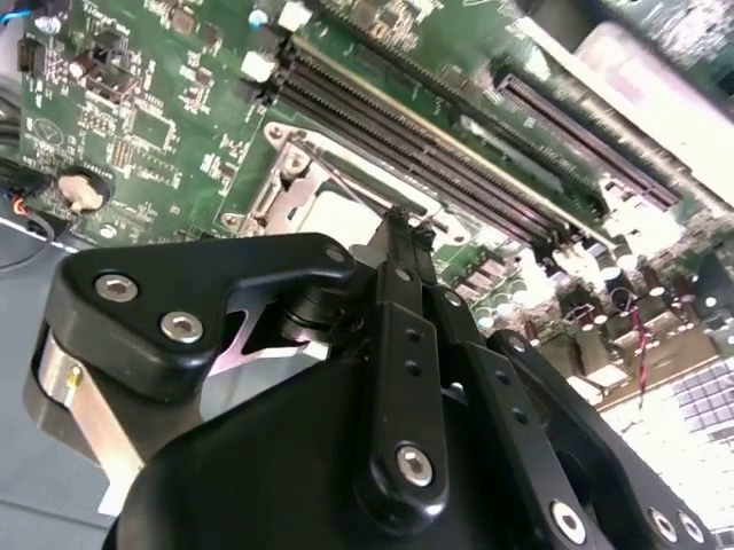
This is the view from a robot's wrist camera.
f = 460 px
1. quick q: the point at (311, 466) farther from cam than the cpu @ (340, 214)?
no
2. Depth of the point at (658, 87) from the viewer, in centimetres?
roughly 9.1 centimetres
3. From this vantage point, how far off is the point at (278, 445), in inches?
roughly 2.5 inches
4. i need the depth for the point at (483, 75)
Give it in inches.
roughly 6.3 inches
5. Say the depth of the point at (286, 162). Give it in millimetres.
roughly 186 millimetres
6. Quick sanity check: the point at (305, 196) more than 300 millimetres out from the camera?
no
